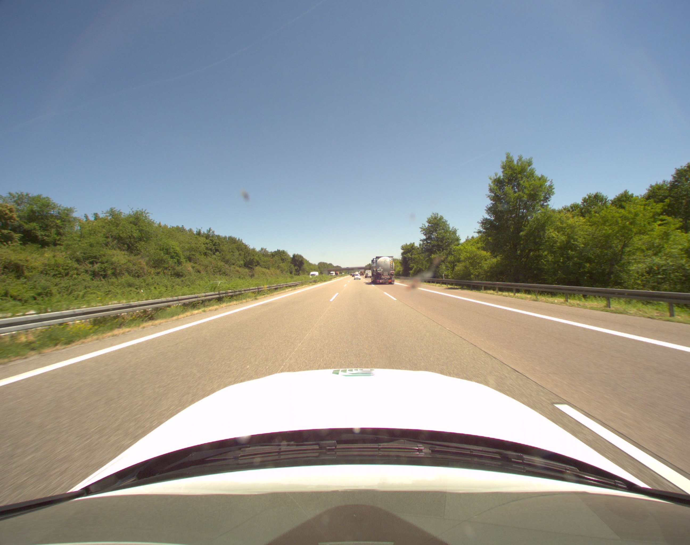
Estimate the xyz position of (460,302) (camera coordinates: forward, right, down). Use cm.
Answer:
(1252, 536, 153)

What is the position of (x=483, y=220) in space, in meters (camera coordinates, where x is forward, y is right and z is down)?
(23.53, 12.16, -4.51)

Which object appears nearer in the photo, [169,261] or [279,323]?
[279,323]

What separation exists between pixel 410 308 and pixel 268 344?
6.98m

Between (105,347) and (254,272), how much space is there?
73507 millimetres

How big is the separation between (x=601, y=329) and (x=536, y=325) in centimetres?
148

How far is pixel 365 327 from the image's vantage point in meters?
7.35

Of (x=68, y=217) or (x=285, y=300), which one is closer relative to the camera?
(x=285, y=300)

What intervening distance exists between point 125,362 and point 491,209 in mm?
26124

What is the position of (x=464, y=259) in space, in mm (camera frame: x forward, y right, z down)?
(29761, 13207, -1268)

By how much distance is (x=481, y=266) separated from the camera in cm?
2885

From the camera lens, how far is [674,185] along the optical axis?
87.1 ft

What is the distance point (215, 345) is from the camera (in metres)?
5.62

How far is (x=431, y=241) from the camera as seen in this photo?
4270 centimetres

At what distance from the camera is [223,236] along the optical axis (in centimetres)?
7665

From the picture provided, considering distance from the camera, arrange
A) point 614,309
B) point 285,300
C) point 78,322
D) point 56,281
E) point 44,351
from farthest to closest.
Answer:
1. point 56,281
2. point 285,300
3. point 614,309
4. point 78,322
5. point 44,351

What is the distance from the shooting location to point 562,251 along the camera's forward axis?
1673cm

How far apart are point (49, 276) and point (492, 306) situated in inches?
1578

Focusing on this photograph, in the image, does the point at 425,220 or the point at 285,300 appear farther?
the point at 425,220

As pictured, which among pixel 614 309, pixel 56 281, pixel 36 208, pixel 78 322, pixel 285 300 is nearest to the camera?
pixel 78 322

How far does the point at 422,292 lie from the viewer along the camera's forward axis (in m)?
19.8

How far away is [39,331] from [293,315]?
6529 millimetres

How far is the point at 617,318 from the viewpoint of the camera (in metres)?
7.89
